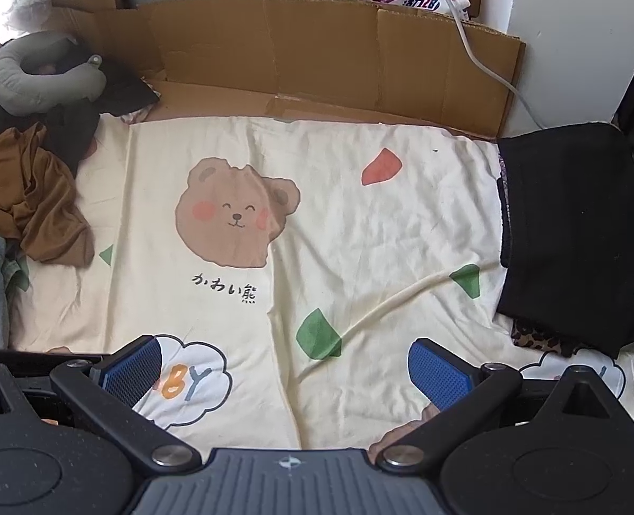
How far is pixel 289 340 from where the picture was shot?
48.1 cm

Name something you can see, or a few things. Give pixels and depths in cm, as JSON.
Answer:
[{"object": "crumpled brown garment", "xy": [20, 201], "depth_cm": 54.8}, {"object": "cream bear-print sheet", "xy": [349, 228], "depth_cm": 55.8}, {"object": "folded black garment", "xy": [572, 233], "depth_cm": 42.0}]

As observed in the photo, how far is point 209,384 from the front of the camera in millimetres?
462

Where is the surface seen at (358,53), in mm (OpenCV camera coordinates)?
(73, -339, 595)

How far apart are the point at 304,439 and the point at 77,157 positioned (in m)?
0.608

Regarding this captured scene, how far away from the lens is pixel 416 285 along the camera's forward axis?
1.649 ft

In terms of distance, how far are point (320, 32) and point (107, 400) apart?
2.169 feet

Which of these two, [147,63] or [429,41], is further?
[147,63]

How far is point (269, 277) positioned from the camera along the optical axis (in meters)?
0.525

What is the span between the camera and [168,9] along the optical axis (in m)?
0.627

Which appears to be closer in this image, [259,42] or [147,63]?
[259,42]

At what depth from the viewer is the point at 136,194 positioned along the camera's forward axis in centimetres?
61.4

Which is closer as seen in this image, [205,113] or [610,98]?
[610,98]

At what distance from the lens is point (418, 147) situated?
2.003ft

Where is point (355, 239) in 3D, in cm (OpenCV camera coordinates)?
(5.3, -2.5, 54.9)

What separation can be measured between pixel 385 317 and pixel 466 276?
123mm

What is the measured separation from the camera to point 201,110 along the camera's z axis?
0.741m

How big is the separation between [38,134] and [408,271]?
26.90 inches
